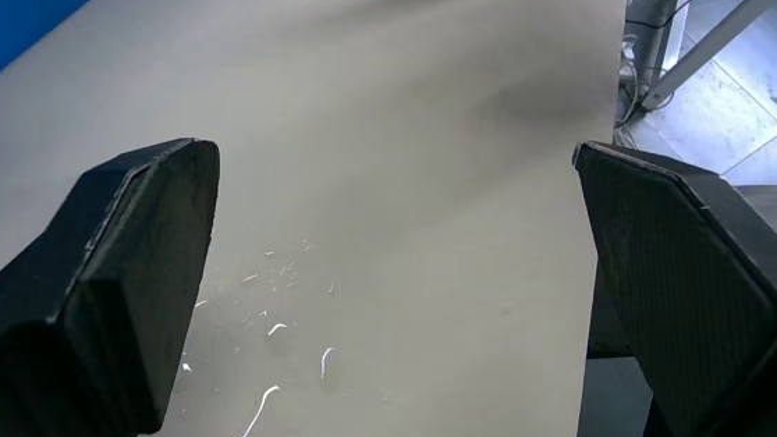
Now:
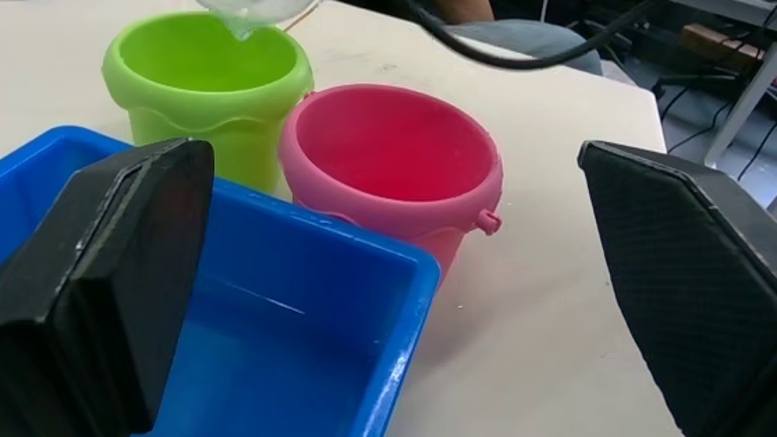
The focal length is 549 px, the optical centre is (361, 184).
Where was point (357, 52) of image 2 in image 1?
out of view
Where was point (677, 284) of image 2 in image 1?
on the gripper
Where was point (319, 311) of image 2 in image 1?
out of view
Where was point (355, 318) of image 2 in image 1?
out of view
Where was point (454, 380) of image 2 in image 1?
out of view
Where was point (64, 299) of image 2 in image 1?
on the gripper
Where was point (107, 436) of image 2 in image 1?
on the gripper
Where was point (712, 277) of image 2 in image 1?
on the gripper
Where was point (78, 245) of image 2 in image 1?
on the gripper
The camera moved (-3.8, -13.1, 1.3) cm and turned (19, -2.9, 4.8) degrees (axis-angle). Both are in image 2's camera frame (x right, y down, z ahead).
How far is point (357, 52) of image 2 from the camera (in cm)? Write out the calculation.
In image 1: out of view, so can't triangulate
Depth ≈ 56.0 cm
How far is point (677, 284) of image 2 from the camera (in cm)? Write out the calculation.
In image 1: it moves with the camera, so can't triangulate
Depth ≈ 7.2 cm
